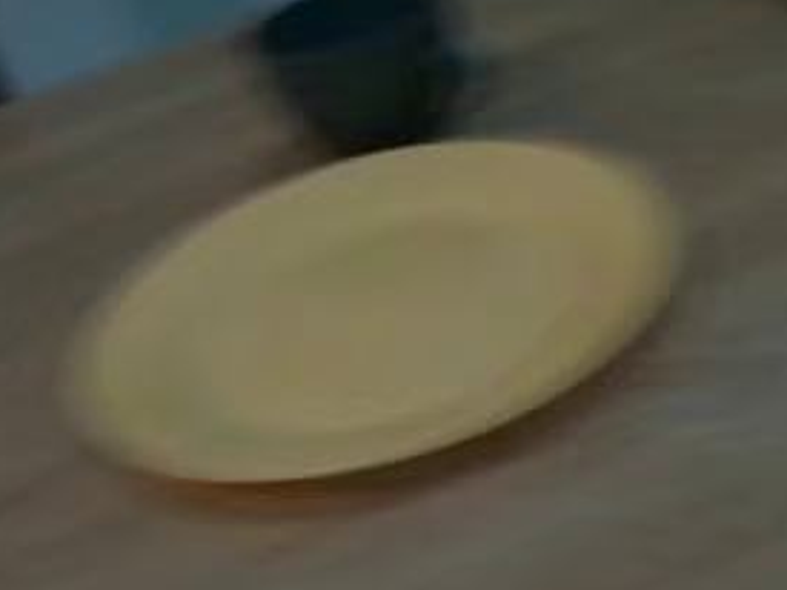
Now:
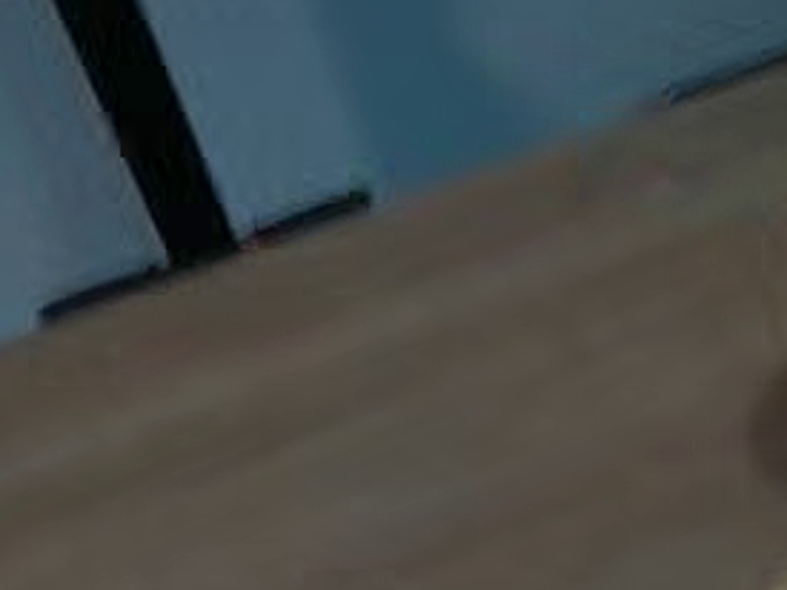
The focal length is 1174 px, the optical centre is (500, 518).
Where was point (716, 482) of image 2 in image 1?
[247, 185]
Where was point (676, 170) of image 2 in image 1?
hidden
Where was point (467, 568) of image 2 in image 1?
[90, 243]
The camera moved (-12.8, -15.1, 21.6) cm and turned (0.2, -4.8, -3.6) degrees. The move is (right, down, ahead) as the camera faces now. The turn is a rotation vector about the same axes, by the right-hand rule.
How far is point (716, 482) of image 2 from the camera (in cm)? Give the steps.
In image 1: (247, 185)
Lens distortion: small
With the camera's turn undone = (247, 185) rotated by (-0.2, 4.8, 3.6) degrees = (369, 182)
Parallax in x = 369 - 716 = -347 px
Pixels from centre = 369 - 500 = -131 px
Depth = (focal length * move right - pixels from centre * move ahead) / parallax = (1174 * (-12.8) - (-131) * 21.6) / (-347) = (-15027.2 - (-2829.6)) / (-347) = -12197.6 / (-347) = 35.2 cm
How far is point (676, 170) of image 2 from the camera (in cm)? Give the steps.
In image 1: hidden, so can't triangulate
Depth ≈ 50.4 cm
